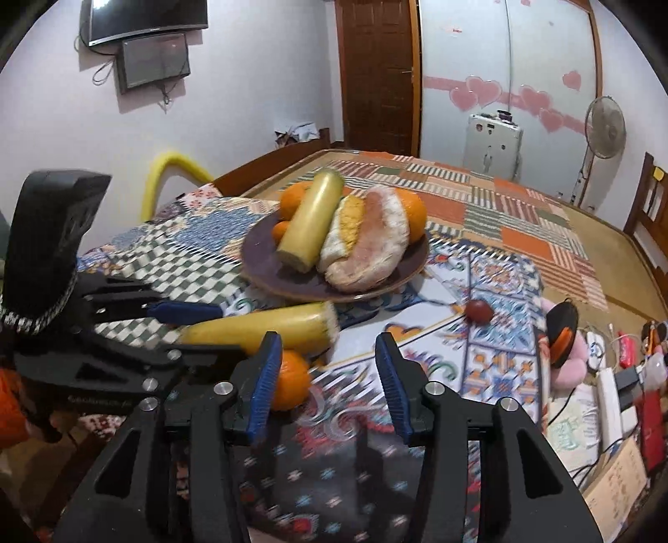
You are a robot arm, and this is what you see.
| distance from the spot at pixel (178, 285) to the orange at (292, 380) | 194 mm. |
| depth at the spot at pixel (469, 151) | 1351 mm. |
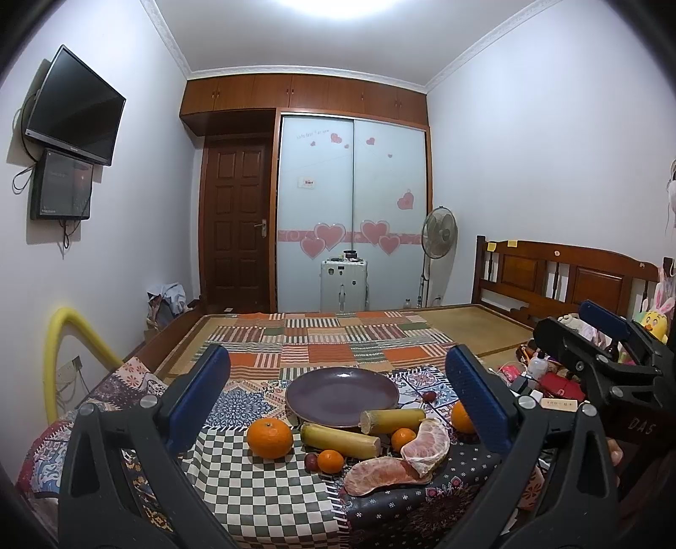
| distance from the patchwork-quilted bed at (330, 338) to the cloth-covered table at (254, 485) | 960 mm. |
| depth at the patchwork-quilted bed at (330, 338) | 1176 mm. |
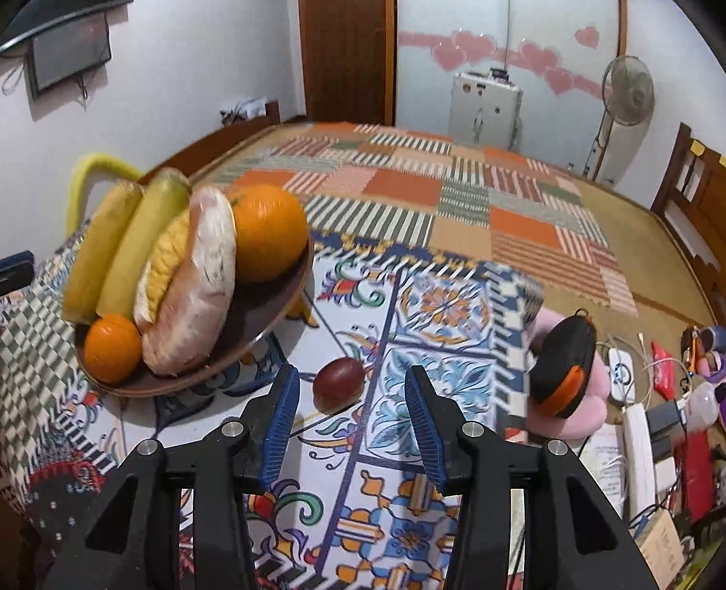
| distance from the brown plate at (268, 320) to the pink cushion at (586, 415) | 354 mm. |
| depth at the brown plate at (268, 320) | 143 mm. |
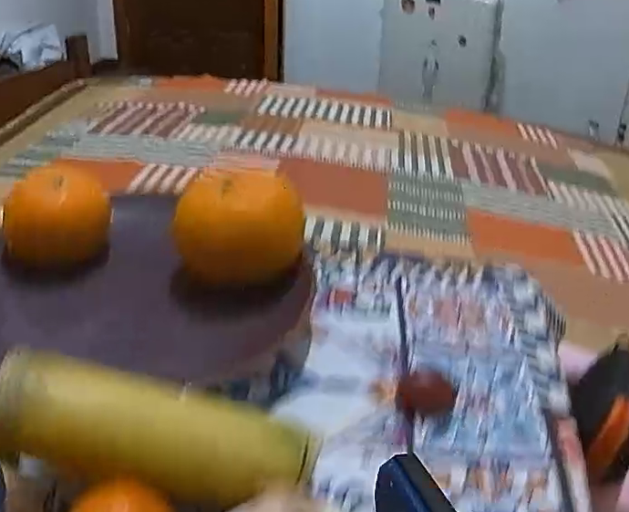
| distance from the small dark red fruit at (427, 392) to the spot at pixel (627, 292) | 618 mm. |
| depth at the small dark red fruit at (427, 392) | 238 mm. |
